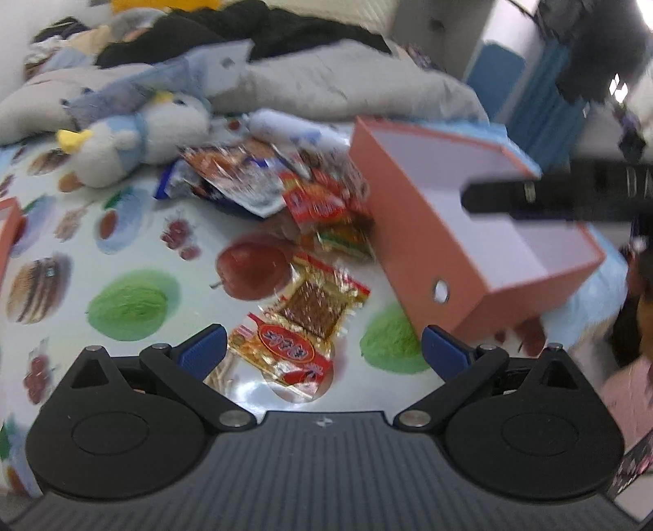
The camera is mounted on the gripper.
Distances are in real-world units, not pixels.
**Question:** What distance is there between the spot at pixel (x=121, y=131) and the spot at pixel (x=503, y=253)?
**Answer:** 62.2 cm

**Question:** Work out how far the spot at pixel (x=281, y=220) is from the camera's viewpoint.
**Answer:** 34.9 cm

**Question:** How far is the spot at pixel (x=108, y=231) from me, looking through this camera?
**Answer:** 31.7 cm

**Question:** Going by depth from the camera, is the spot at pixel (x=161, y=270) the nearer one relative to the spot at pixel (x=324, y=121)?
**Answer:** Yes

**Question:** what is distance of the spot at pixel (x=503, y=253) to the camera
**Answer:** 46.5 cm

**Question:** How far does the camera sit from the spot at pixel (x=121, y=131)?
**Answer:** 32.0 cm

